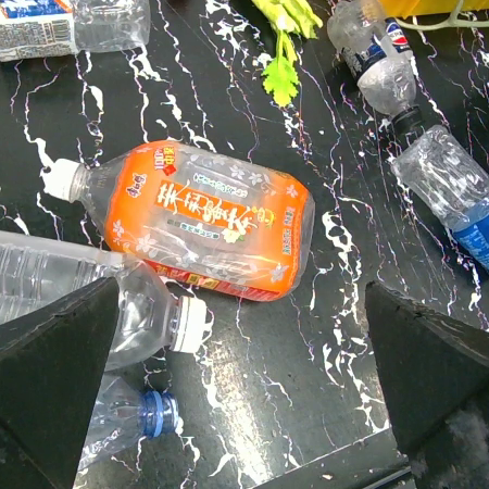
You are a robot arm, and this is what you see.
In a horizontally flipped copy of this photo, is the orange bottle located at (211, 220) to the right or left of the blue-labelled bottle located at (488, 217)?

right

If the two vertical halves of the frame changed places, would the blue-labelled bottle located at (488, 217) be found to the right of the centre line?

no

